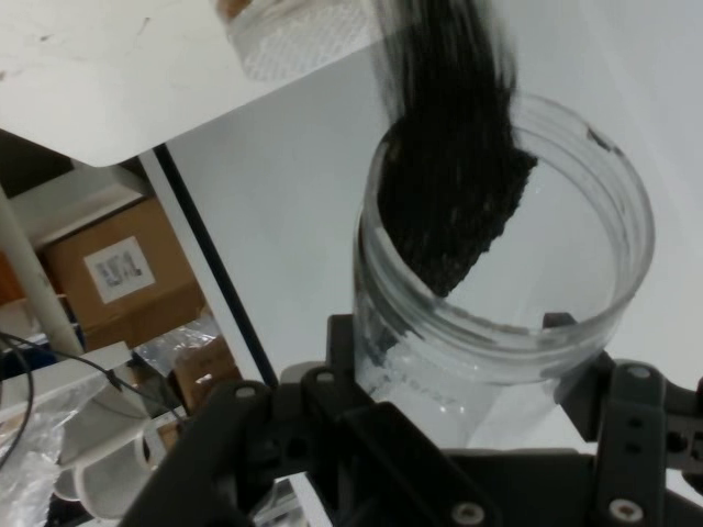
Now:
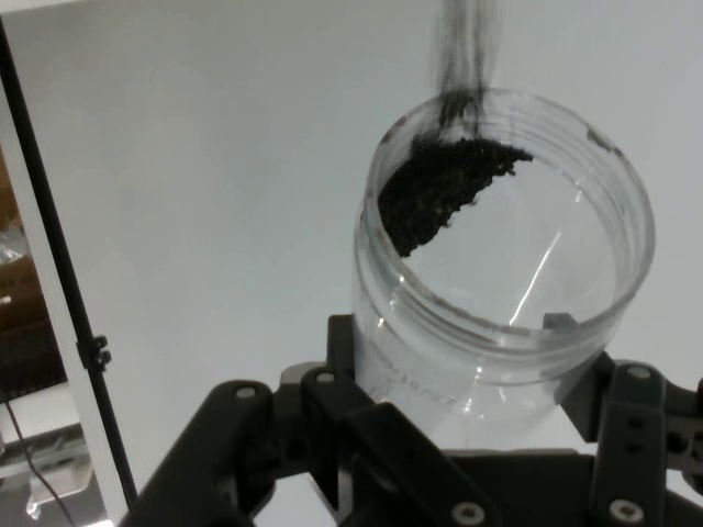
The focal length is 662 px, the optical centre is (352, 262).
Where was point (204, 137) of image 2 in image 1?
[351, 201]
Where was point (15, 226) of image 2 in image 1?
[205, 313]
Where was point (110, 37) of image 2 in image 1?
[254, 132]
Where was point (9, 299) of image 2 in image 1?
[209, 376]
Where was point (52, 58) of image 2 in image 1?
[209, 163]
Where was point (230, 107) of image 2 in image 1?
[368, 167]
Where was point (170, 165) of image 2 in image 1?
[325, 233]
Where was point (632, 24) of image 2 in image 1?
out of view
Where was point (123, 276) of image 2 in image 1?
[304, 342]
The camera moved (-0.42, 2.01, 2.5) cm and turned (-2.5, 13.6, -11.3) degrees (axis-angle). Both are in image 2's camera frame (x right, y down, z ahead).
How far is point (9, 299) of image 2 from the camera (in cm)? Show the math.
Match in image 1: (209, 376)
Lens distortion: small
Without the rotation = (209, 376) rotated by (2.5, -13.6, 11.3) degrees = (15, 306)
Parallax in y = 306 - 299 = 7 px, too small to triangulate
Depth ≈ 153.2 cm
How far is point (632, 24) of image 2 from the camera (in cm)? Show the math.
Match in image 1: out of view, so can't triangulate
Depth ≈ 89.5 cm
